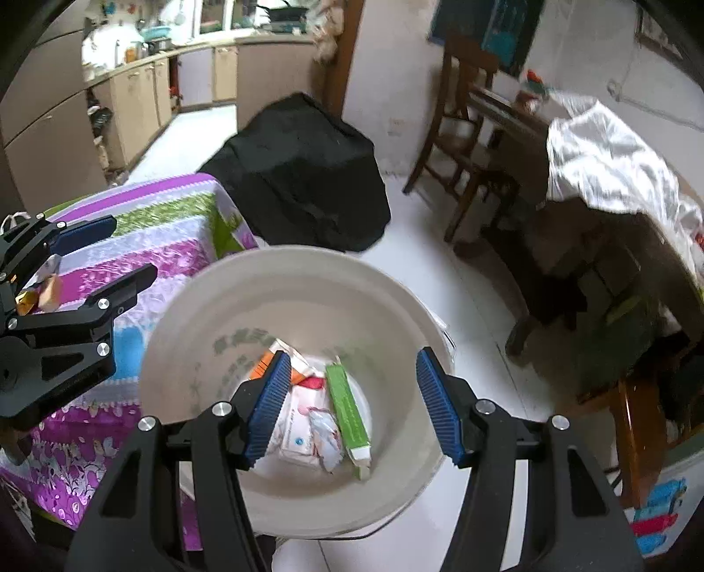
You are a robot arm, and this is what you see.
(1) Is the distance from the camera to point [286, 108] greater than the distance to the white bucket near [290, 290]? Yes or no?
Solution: Yes.
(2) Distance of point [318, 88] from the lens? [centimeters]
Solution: Roughly 122.8 centimeters.
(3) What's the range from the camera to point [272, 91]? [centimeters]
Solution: Roughly 117.0 centimeters.
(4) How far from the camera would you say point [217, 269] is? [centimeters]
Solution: Roughly 21.6 centimeters.
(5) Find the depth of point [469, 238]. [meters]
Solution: Roughly 1.265 meters.
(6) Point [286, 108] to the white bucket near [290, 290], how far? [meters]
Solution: Roughly 1.252 meters.
